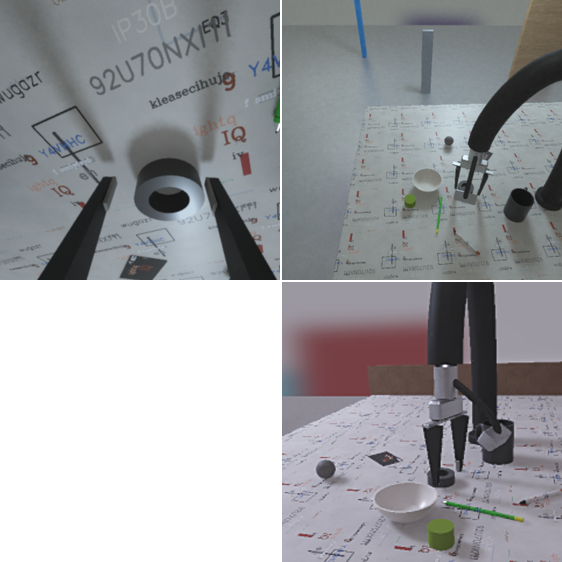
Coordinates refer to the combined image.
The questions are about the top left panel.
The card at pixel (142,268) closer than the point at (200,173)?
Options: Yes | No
No
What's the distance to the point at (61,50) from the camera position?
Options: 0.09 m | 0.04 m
0.09 m
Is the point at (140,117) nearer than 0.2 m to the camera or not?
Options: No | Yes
Yes
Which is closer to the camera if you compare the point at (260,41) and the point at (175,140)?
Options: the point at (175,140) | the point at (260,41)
the point at (260,41)
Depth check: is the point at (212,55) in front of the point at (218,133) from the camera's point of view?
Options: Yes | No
Yes
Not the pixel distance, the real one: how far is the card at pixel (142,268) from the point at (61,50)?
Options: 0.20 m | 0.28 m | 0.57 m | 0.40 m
0.28 m
